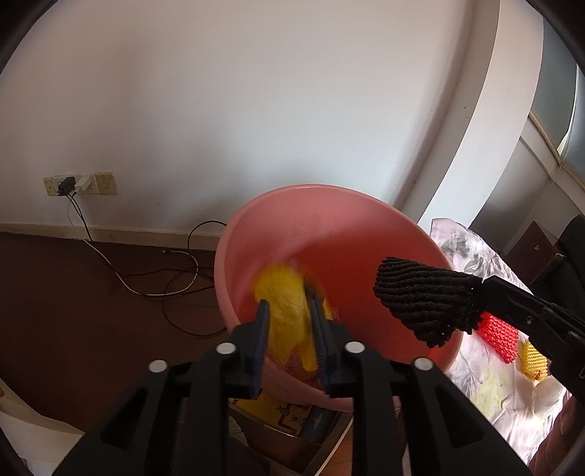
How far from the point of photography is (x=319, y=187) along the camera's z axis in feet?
0.814

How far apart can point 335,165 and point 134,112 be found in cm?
60.8

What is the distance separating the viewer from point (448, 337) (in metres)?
0.097

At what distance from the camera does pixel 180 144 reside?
54.0 centimetres

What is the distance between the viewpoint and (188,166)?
0.591 m

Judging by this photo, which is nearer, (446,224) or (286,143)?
(446,224)

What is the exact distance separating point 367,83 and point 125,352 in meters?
1.023

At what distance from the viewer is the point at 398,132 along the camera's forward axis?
21.92 inches

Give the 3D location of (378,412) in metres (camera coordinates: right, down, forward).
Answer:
(0.024, 0.048, 0.046)

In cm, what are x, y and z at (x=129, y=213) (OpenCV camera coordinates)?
(-59.1, -9.8, 66.7)

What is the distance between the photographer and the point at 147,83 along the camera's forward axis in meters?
0.393

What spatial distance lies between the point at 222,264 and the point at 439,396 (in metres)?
0.143

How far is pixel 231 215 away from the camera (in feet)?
2.399

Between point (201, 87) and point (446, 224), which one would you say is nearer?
point (446, 224)

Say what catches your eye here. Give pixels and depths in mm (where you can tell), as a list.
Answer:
- yellow wrapper (290, 294): 136 mm
- pink basin (330, 205): 263 mm
- black foam net (422, 297)

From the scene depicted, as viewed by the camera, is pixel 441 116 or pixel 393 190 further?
pixel 393 190

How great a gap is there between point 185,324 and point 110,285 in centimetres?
34.3

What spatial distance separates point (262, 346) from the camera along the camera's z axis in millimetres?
82
